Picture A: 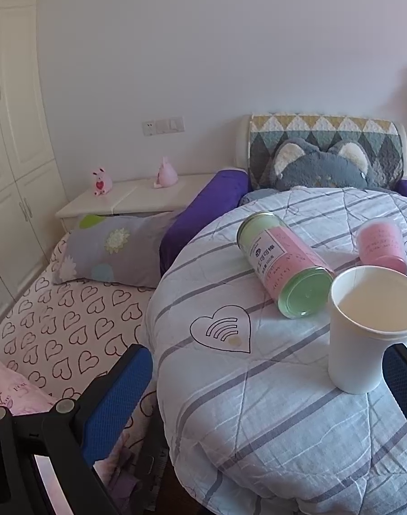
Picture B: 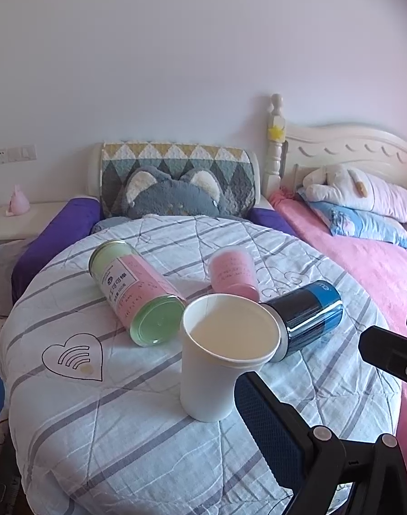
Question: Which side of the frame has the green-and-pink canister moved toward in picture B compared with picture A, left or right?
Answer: Left.

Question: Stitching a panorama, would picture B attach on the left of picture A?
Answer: No.

